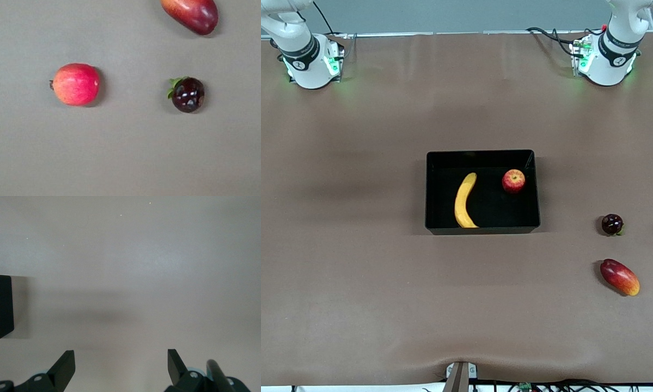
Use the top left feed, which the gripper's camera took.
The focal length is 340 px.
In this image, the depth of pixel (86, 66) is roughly 61 cm.
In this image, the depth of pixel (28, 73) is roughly 67 cm.
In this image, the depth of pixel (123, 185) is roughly 64 cm.
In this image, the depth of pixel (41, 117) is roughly 67 cm.
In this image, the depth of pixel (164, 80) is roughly 63 cm.
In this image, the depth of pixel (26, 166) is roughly 67 cm.
